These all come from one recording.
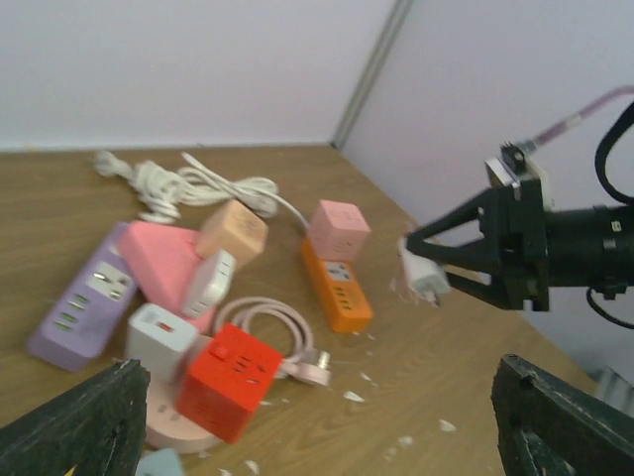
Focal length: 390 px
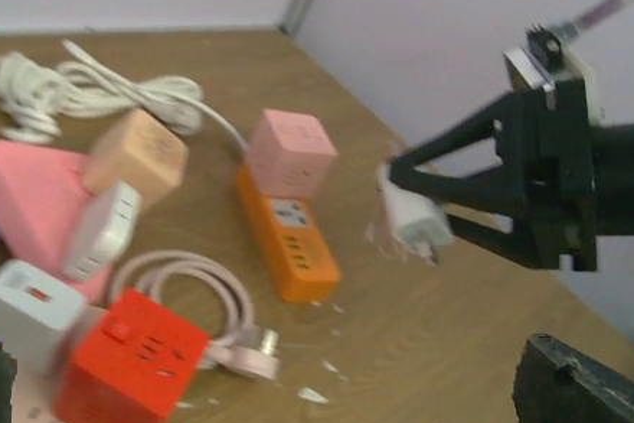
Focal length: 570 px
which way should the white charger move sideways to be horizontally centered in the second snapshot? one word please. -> right
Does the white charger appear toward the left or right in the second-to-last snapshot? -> left
